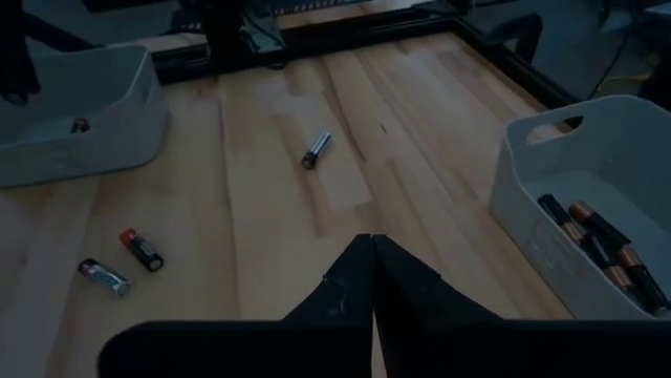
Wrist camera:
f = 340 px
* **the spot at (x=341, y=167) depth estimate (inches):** 14.2
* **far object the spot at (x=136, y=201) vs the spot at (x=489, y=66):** spot at (x=489, y=66)
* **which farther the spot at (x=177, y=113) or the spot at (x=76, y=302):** spot at (x=177, y=113)
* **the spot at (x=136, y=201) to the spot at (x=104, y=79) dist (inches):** 7.0
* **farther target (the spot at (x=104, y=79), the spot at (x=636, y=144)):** spot at (x=104, y=79)
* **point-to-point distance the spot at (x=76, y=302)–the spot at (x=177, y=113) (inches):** 10.2
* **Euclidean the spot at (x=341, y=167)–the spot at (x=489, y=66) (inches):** 11.2
